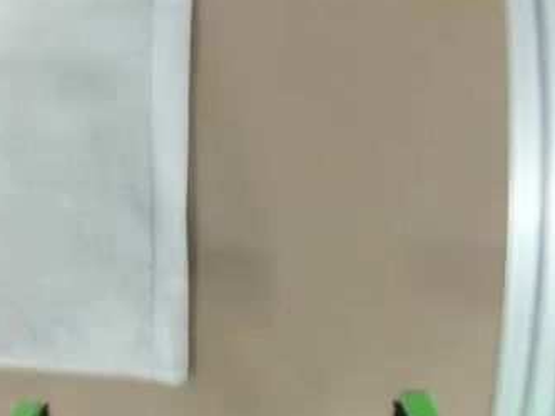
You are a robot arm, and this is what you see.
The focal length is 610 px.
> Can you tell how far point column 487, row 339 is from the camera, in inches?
Somewhere near 11.3 inches.
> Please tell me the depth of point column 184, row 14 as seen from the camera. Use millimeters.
273 millimeters.
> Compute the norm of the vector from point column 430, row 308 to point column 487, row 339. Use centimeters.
Straight line: 3.5 centimeters.
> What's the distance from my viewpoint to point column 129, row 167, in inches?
11.0 inches, roughly.
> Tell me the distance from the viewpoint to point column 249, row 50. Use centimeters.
About 27.5 centimeters.
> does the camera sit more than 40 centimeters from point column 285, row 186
Nope.
